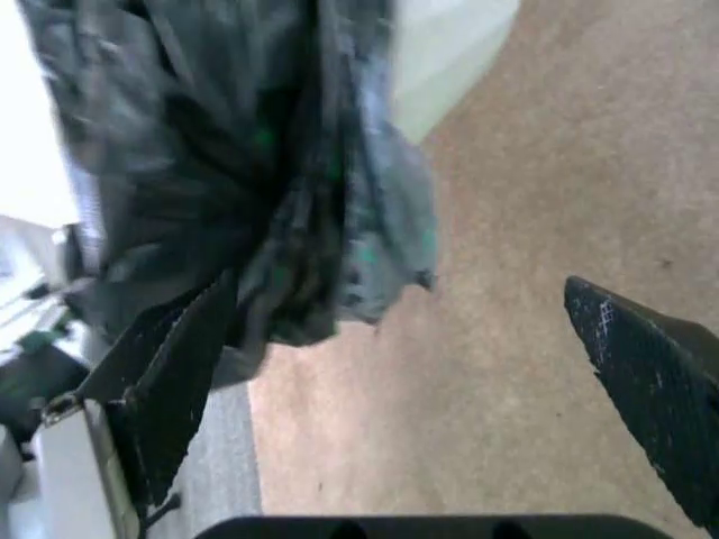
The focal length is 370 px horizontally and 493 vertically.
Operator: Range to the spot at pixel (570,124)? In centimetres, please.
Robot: 46 centimetres
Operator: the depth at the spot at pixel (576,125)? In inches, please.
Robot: 18 inches
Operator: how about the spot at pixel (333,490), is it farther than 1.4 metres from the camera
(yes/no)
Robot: no
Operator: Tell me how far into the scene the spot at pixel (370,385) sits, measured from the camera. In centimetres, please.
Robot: 61 centimetres
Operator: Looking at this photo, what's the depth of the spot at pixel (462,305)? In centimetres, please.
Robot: 52 centimetres
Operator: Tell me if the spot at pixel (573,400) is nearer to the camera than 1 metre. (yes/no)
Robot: yes
